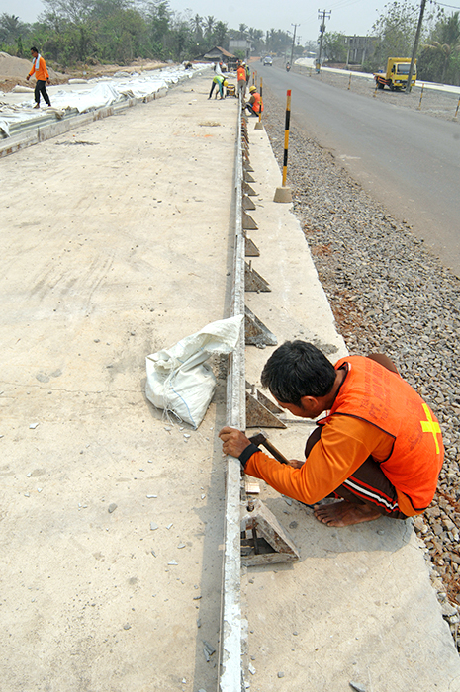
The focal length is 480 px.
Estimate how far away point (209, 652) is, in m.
1.948
